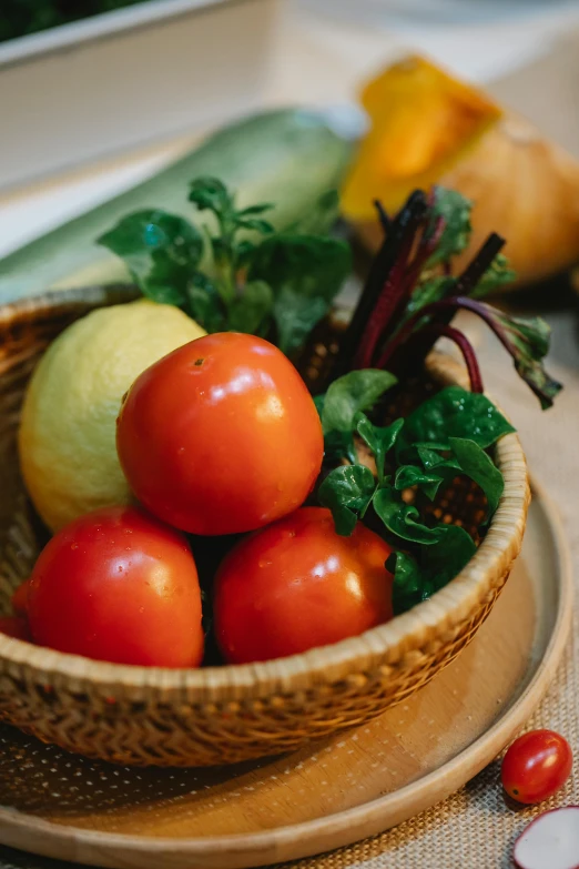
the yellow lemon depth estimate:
18.1 inches
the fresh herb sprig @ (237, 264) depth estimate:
20.0 inches
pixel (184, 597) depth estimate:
16.0 inches
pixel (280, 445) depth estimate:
16.0 inches
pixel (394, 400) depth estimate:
19.7 inches
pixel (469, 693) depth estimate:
17.7 inches
